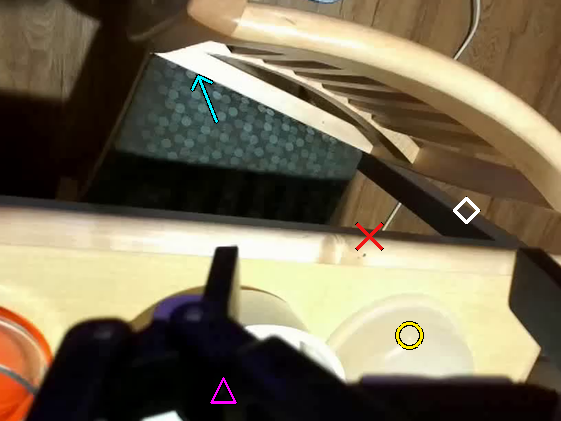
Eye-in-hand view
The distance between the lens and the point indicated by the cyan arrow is seventy-three centimetres.
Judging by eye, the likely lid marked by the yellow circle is fifty-nine centimetres from the camera.
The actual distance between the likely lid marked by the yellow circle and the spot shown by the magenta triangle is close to fifty-three centimetres.
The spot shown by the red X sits fifty-seven centimetres from the camera.
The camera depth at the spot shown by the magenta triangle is ten centimetres.
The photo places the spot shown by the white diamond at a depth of seventy-seven centimetres.
